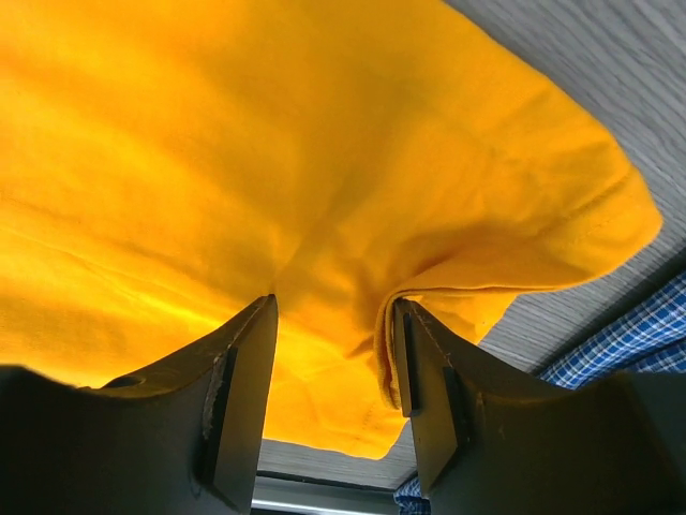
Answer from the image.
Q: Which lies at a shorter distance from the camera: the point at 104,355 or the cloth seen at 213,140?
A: the cloth seen at 213,140
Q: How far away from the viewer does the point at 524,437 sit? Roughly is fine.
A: ~0.05 m
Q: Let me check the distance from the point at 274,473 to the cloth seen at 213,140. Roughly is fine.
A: ~0.23 m
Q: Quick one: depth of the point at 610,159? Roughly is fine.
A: ~0.13 m
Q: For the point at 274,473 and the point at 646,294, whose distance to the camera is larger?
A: the point at 274,473
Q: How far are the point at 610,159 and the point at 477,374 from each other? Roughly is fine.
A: ~0.10 m
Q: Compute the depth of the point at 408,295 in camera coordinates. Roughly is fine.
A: ~0.16 m
